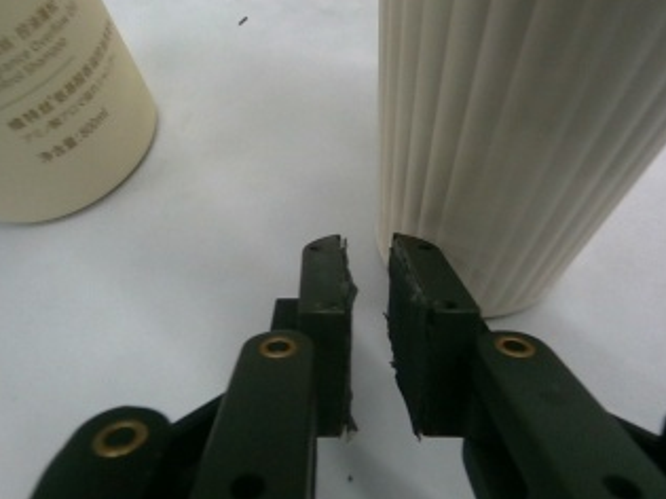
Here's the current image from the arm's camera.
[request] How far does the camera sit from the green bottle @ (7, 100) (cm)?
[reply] 11.8
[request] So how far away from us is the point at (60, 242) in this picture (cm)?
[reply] 15.3
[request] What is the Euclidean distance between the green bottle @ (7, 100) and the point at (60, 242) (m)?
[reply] 0.051
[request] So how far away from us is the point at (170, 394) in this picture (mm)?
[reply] 124
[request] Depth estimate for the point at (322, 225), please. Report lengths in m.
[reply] 0.148
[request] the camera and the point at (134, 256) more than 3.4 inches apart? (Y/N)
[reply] Y
